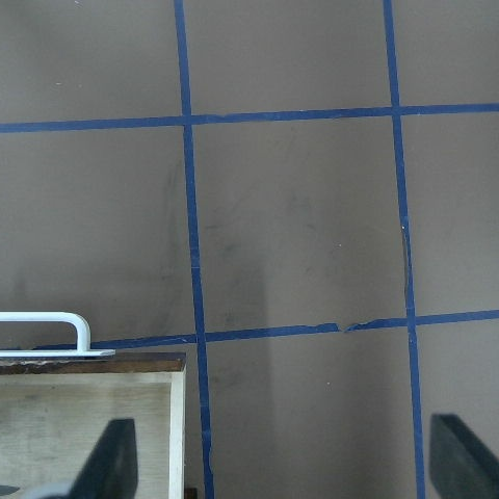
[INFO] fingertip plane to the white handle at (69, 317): 21 cm.
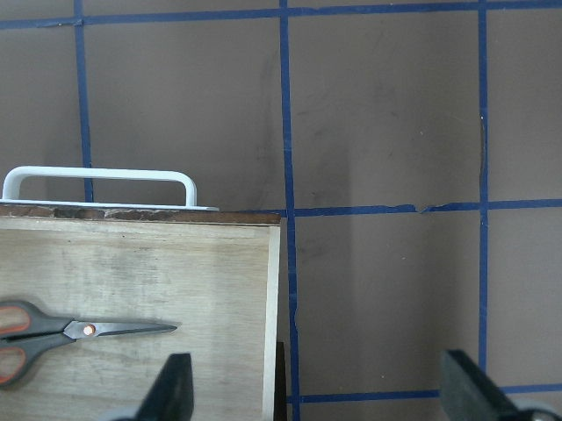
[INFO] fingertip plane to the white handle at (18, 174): 20 cm.
